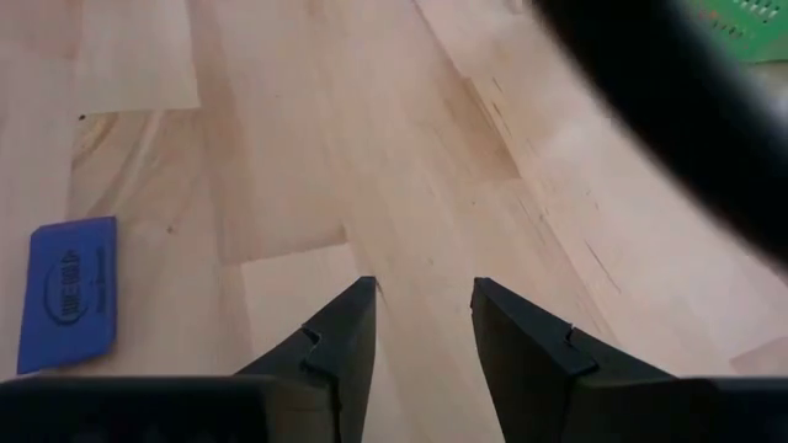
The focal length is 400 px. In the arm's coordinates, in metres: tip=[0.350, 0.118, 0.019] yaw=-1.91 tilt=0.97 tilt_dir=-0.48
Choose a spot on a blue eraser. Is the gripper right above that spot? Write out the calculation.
Blue eraser: pixel (69, 318)
Going straight down, the gripper lands at: (400, 335)
Offset right in the picture ~ -0.099 m
Offset up in the picture ~ -0.005 m (as if seen from straight overhead; perspective puts the point's pixel above the landing spot)
Picture right, in the arm's axes = (cos(yaw), sin(yaw)) = (cos(-1.91), sin(-1.91)) = (-0.333, -0.943)
Picture up, in the arm's axes = (-sin(yaw), cos(yaw)) = (0.943, -0.333)
Move = offset right * picture right + offset up * picture up = -0.099 * (-0.333, -0.943) + (-0.005) * (0.943, -0.333) = (0.028, 0.095) m
New position = tip + move = (0.350, 0.118) + (0.028, 0.095) = (0.378, 0.213) m
Distance to move = sqrt(0.028**2 + 0.095**2) = 0.099 m
Lined up (within 0.02 m)? 0.099 >= 0.02, so no
